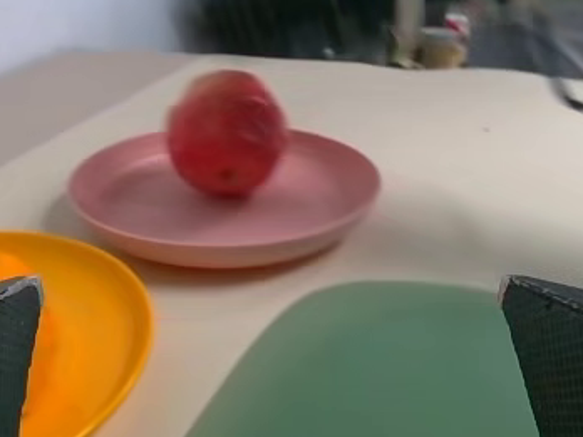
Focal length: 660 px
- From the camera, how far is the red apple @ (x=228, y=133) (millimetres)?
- 376 millimeters
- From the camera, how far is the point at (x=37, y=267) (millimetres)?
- 331 millimeters
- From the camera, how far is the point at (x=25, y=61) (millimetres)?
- 772 millimeters
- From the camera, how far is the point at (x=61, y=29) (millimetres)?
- 824 millimeters
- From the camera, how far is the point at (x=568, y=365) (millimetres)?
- 86 millimeters
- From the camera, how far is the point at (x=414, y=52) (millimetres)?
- 332 millimeters
